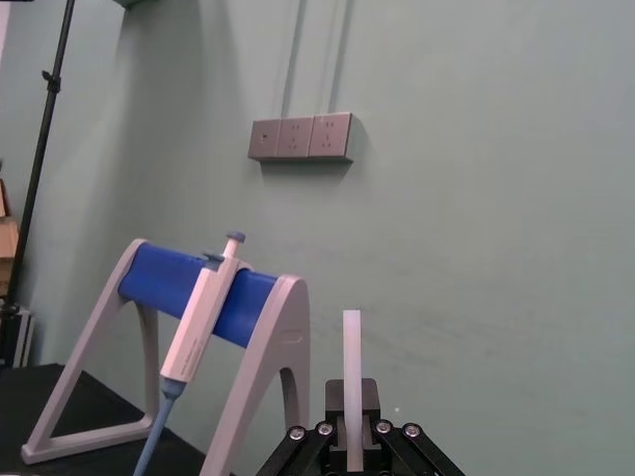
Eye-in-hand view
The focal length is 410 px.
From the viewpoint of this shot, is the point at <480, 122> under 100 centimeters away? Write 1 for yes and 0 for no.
1
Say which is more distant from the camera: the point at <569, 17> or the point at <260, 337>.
the point at <569, 17>
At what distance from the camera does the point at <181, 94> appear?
119.0 centimeters
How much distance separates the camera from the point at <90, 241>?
138.1 centimeters
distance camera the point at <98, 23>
157.2 centimeters
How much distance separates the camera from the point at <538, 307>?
59.1 centimeters
